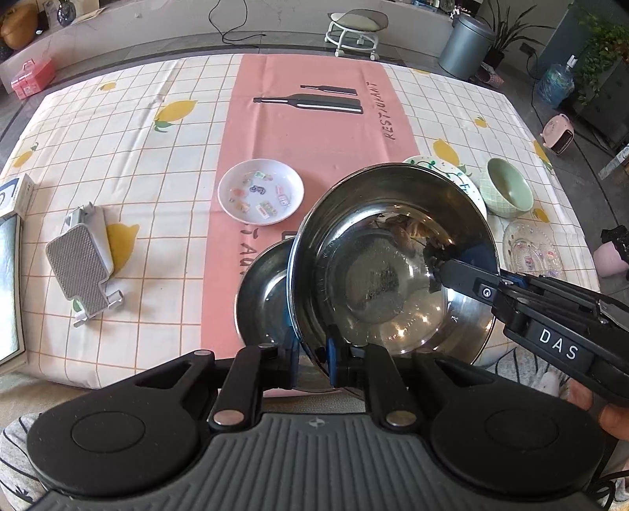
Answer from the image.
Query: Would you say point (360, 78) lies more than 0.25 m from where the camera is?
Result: yep
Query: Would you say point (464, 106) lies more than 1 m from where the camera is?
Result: nope
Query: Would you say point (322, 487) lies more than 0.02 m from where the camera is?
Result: yep
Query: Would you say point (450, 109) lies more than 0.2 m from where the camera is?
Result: yep
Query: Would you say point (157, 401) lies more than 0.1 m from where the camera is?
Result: nope
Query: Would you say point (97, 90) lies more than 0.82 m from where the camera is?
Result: nope
